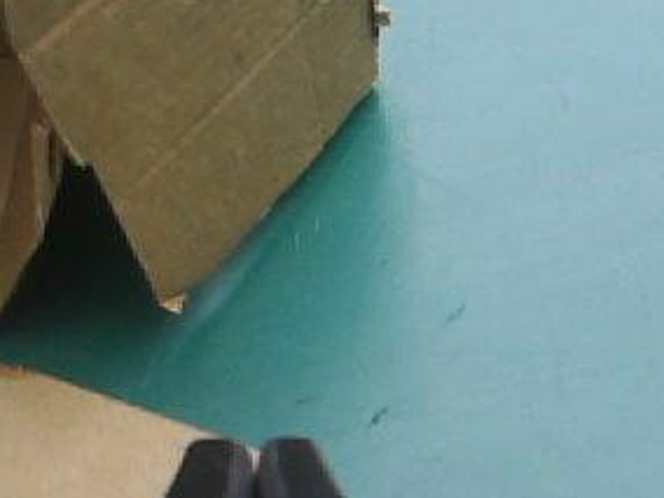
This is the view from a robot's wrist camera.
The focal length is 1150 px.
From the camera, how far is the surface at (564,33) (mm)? Roughly 337 mm.
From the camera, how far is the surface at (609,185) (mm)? Roughly 310 mm.
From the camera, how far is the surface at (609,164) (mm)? Roughly 314 mm.
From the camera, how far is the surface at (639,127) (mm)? Roughly 319 mm.
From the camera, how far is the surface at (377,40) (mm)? Roughly 317 mm.
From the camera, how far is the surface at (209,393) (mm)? Roughly 288 mm.
